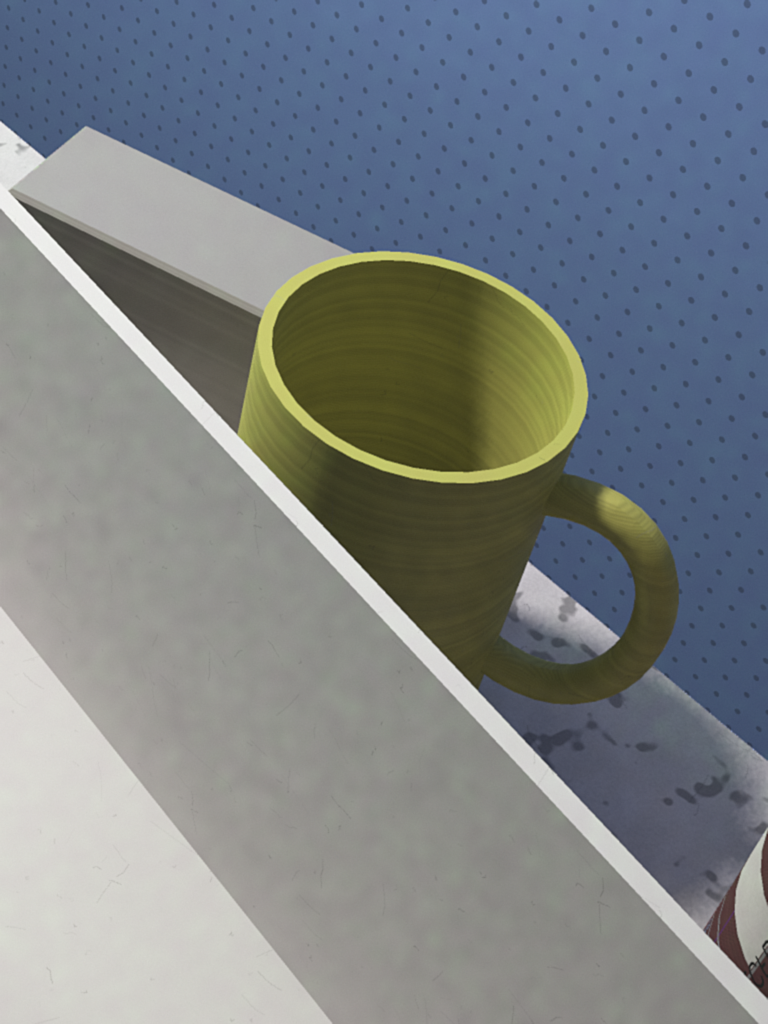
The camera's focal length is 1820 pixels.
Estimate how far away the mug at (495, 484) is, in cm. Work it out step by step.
Real span ≈ 11.9 cm
Edges: (298, 273), (657, 656)
Span in pixels = √((657 - 298)² + (656 - 273)²) = 525 px
Depth = focal length × real span / span in pixels = 1820 × 11.9 / 525 = 41.3 cm
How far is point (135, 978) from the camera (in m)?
0.390
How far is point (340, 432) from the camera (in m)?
0.455
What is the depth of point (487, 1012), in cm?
33.9
